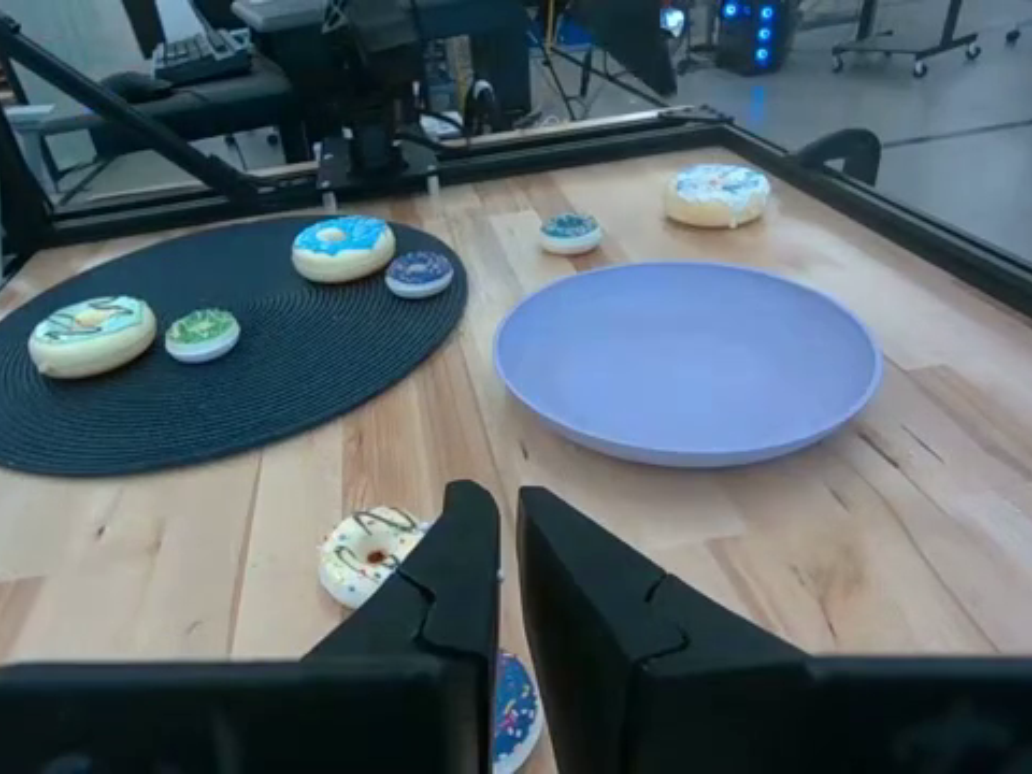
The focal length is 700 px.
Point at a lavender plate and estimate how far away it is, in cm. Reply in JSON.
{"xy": [686, 364], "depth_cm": 39.3}
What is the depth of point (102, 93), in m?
0.66
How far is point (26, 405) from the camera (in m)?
0.45
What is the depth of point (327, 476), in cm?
35.5
